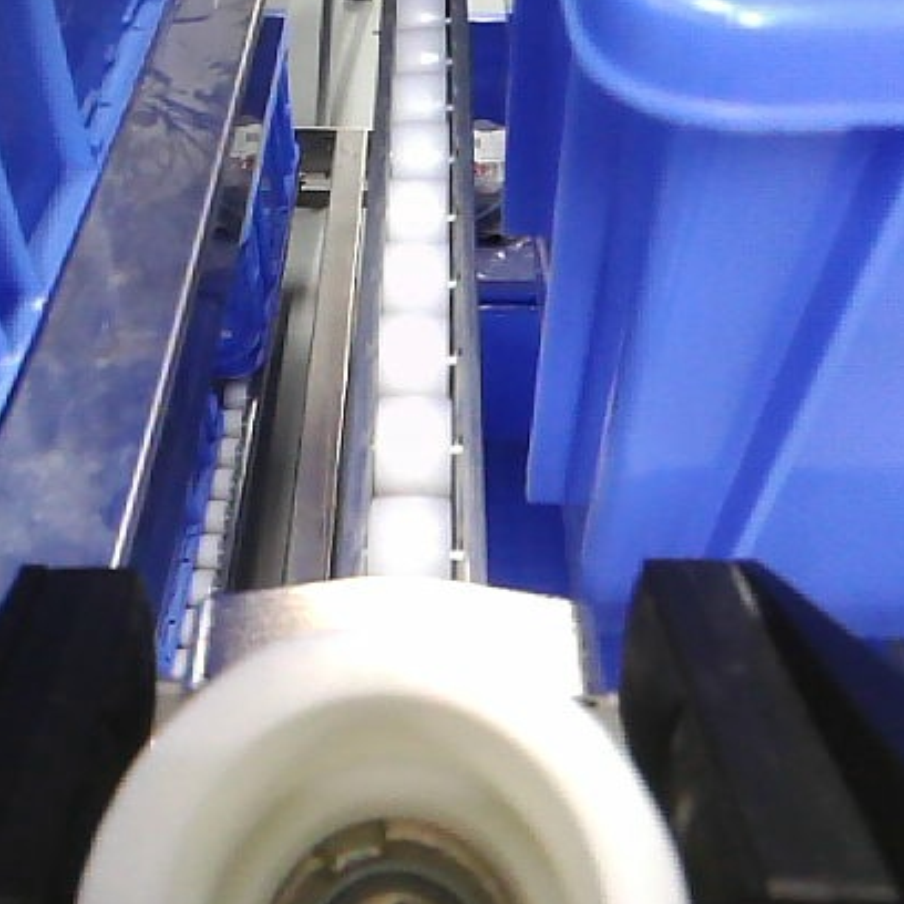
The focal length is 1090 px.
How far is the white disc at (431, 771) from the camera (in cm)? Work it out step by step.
Real size ≈ 4.0 cm
Edges: (129, 771), (632, 771)
Size in pixels = 632 - 129 = 503 px
Distance = focal length * real size / size in pixels = 1090 * 4.0 / 503 = 8.7 cm
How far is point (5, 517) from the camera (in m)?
0.251
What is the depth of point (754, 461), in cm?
20.2
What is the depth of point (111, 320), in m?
0.291
